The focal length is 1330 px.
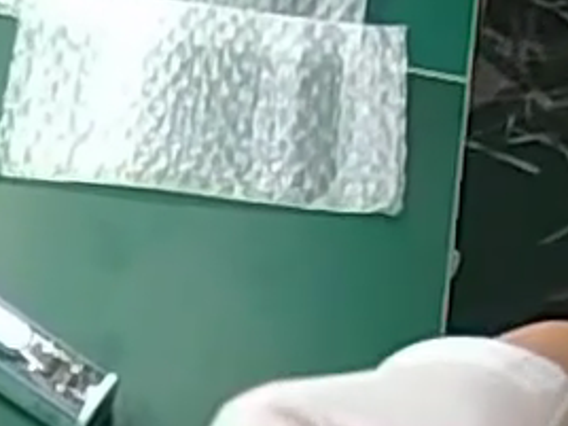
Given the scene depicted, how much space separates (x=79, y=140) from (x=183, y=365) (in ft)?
0.45

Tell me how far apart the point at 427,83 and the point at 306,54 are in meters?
0.07

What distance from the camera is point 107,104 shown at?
721 millimetres

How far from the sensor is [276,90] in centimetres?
74.0

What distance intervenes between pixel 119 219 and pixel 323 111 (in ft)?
0.43

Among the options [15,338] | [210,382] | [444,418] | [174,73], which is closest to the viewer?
[444,418]

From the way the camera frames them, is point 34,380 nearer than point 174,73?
Yes

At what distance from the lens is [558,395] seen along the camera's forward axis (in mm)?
280

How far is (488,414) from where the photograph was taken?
256 mm

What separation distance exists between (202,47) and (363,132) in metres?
0.10

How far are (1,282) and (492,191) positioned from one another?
110.0 cm

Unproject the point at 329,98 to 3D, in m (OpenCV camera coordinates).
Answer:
(0.025, -0.063, 0.744)

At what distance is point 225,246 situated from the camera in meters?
0.70

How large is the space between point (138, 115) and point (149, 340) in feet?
0.42

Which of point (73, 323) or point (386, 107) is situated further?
point (386, 107)

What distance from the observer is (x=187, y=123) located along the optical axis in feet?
2.36

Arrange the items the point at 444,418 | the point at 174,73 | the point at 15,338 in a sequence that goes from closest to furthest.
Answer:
the point at 444,418 → the point at 15,338 → the point at 174,73

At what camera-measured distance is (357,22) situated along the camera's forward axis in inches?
30.48

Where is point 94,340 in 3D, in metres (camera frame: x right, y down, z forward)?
(-0.094, 0.063, 0.660)

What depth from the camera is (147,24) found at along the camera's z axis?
0.75 metres

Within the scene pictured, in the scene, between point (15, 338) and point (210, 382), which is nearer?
point (15, 338)

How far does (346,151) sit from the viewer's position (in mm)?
729

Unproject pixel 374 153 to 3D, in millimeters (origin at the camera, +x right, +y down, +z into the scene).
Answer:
(48, -32, 729)
